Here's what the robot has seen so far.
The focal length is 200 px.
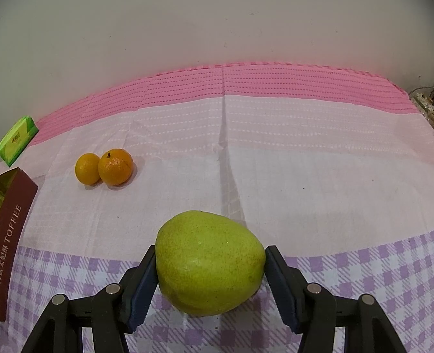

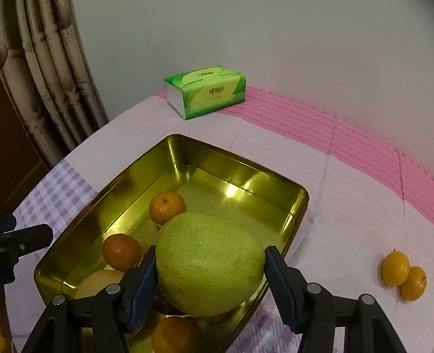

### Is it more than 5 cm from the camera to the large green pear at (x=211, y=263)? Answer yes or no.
yes

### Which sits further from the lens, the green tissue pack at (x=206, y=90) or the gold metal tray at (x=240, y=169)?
the green tissue pack

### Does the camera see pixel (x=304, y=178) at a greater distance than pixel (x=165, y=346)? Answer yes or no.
yes

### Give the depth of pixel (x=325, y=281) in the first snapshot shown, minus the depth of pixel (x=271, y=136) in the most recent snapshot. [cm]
-18.4 cm

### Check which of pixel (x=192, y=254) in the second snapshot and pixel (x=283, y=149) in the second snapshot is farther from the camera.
pixel (x=283, y=149) in the second snapshot

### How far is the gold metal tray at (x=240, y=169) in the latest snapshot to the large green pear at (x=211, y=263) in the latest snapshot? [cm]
approx. 13.5 cm

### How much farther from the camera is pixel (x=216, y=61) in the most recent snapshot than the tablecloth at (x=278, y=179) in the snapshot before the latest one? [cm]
25.0 cm

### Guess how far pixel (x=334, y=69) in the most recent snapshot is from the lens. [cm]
approx. 29.1 cm

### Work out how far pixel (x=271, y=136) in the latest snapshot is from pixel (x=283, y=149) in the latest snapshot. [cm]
approx. 3.6 cm

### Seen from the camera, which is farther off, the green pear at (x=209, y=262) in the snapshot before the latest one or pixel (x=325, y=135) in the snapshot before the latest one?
pixel (x=325, y=135) in the snapshot before the latest one

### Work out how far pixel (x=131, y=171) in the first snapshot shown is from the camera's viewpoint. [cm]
approx. 19.8 cm

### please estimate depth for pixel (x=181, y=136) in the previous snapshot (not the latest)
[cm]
approx. 23.6 cm

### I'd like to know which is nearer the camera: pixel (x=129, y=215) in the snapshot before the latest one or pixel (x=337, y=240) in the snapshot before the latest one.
pixel (x=337, y=240) in the snapshot before the latest one

